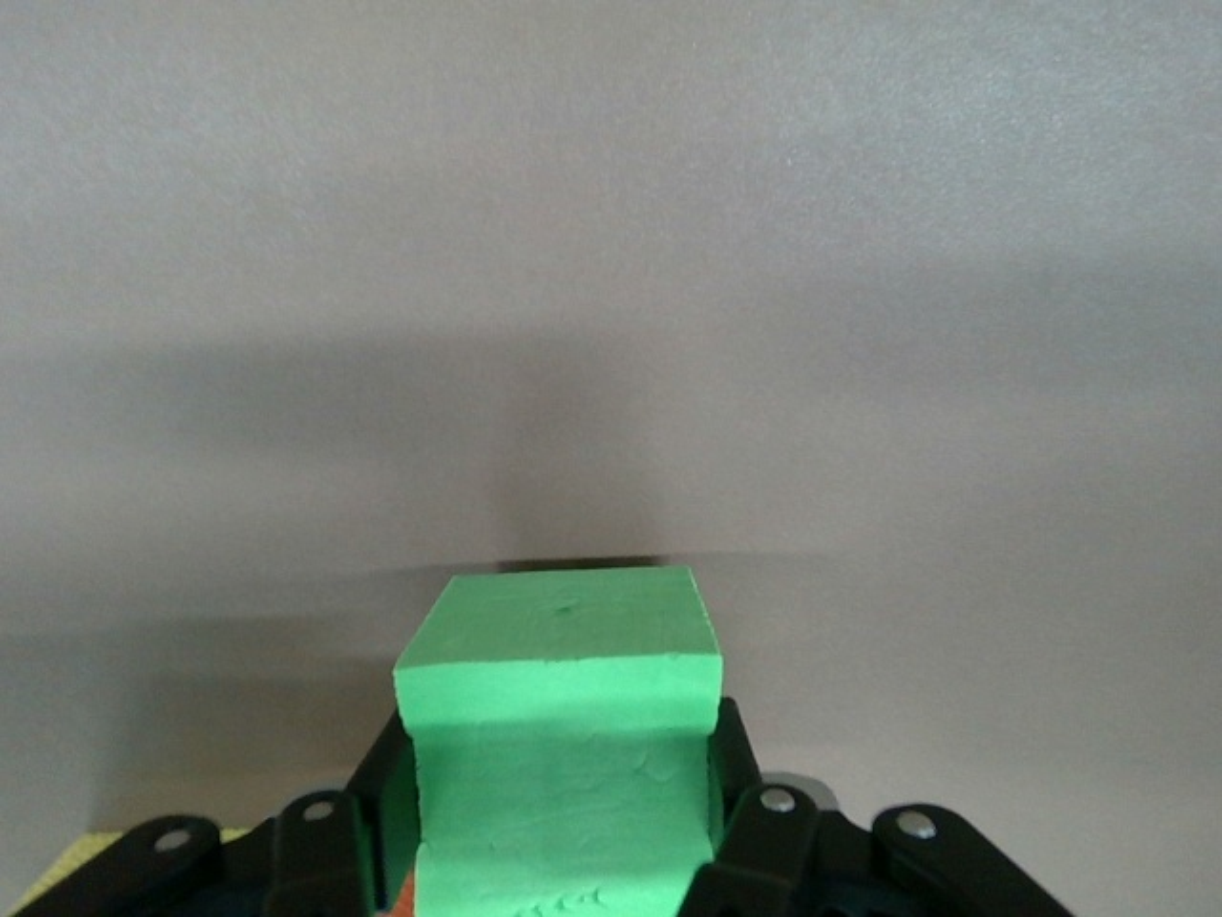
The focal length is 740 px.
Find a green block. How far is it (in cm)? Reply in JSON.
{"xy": [558, 692], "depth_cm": 13.3}
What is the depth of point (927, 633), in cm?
20.9
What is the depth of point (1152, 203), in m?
0.177
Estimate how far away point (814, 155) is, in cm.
17.6
